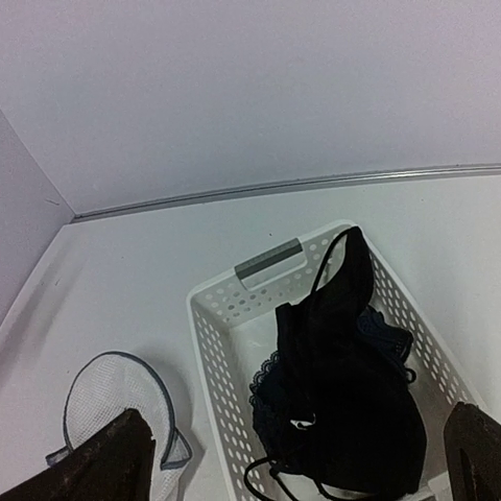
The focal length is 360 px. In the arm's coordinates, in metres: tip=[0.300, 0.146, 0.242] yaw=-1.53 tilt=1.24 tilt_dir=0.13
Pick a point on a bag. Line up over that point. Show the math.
Bag: pixel (114, 403)
Where the gripper would land: (373, 492)
Offset right in the picture ~ -0.294 m
Offset up in the picture ~ 0.101 m
Picture right, in the arm's axes = (cos(yaw), sin(yaw)) = (cos(-1.53), sin(-1.53)) = (0.041, -0.999)
Picture up, in the arm's axes = (-sin(yaw), cos(yaw)) = (0.999, 0.041)
Move = offset right * picture right + offset up * picture up = -0.294 * (0.041, -0.999) + 0.101 * (0.999, 0.041) = (0.089, 0.298) m
Goal = tip + move = (0.300, 0.146) + (0.089, 0.298) = (0.389, 0.444) m
Distance to move = sqrt(0.089**2 + 0.298**2) = 0.311 m
Lined up before the move (within 0.02 m)? 0.311 >= 0.02, so no
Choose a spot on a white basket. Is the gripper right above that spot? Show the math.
White basket: pixel (211, 351)
Where the gripper would land: (373, 492)
Offset right in the picture ~ -0.153 m
Offset up in the picture ~ 0.151 m
Picture right, in the arm's axes = (cos(yaw), sin(yaw)) = (cos(-1.53), sin(-1.53)) = (0.041, -0.999)
Picture up, in the arm's axes = (-sin(yaw), cos(yaw)) = (0.999, 0.041)
Move = offset right * picture right + offset up * picture up = -0.153 * (0.041, -0.999) + 0.151 * (0.999, 0.041) = (0.145, 0.159) m
Goal = tip + move = (0.300, 0.146) + (0.145, 0.159) = (0.445, 0.305) m
Distance to move = sqrt(0.145**2 + 0.159**2) = 0.215 m
Lined up (within 0.02 m)? 0.215 >= 0.02, so no
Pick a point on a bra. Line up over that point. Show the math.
Bra: pixel (342, 377)
Where the gripper would land: (373, 492)
Offset right in the picture ~ -0.013 m
Offset up in the picture ~ 0.095 m
Picture right, in the arm's axes = (cos(yaw), sin(yaw)) = (cos(-1.53), sin(-1.53)) = (0.041, -0.999)
Picture up, in the arm's axes = (-sin(yaw), cos(yaw)) = (0.999, 0.041)
Move = offset right * picture right + offset up * picture up = -0.013 * (0.041, -0.999) + 0.095 * (0.999, 0.041) = (0.094, 0.017) m
Goal = tip + move = (0.300, 0.146) + (0.094, 0.017) = (0.394, 0.163) m
Distance to move = sqrt(0.094**2 + 0.017**2) = 0.096 m
Lined up before the move (within 0.02 m)? 0.096 >= 0.02, so no
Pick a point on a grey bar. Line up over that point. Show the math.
Grey bar: pixel (270, 261)
Where the gripper would land: (373, 492)
Offset right in the picture ~ -0.081 m
Offset up in the picture ~ 0.244 m
Picture right, in the arm's axes = (cos(yaw), sin(yaw)) = (cos(-1.53), sin(-1.53)) = (0.041, -0.999)
Picture up, in the arm's axes = (-sin(yaw), cos(yaw)) = (0.999, 0.041)
Move = offset right * picture right + offset up * picture up = -0.081 * (0.041, -0.999) + 0.244 * (0.999, 0.041) = (0.240, 0.091) m
Goal = tip + move = (0.300, 0.146) + (0.240, 0.091) = (0.540, 0.237) m
Distance to move = sqrt(0.240**2 + 0.091**2) = 0.257 m
Lined up before the move (within 0.02 m)? 0.257 >= 0.02, so no
